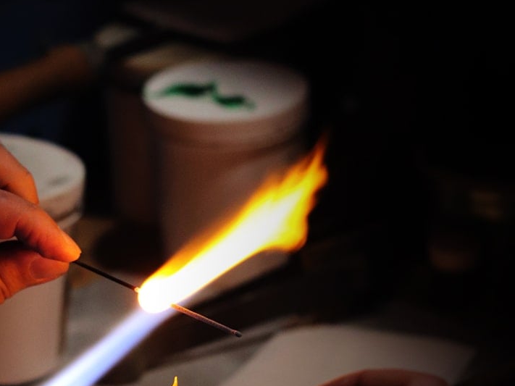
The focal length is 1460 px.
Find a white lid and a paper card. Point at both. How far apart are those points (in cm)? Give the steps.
White lid: pixel (228, 101), depth ≈ 90.2 cm
Paper card: pixel (332, 361), depth ≈ 85.4 cm
Difference across the image ≈ 16.9 cm
Depth difference = 90.2 - 85.4 = 4.8 cm
Total distance = √(difference across the image² + depth difference²) = √(16.9² + 4.8²) = 17.6 cm
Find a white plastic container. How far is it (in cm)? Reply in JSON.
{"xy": [31, 308], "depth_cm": 82.3}
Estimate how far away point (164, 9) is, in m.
1.03
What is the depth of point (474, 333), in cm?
89.8
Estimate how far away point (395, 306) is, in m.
0.93
